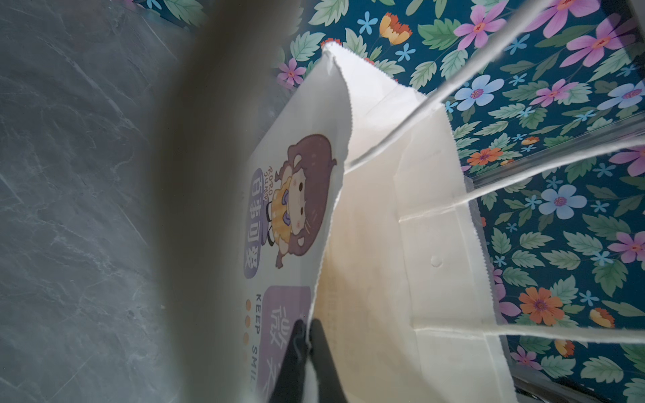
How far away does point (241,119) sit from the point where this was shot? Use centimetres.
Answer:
39.3 centimetres
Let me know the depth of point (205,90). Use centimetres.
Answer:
37.5 centimetres
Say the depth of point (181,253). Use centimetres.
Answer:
29.3 centimetres
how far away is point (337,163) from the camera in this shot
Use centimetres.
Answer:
9.4 centimetres
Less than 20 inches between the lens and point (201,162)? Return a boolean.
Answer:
true
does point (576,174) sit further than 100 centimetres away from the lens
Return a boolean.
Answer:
false
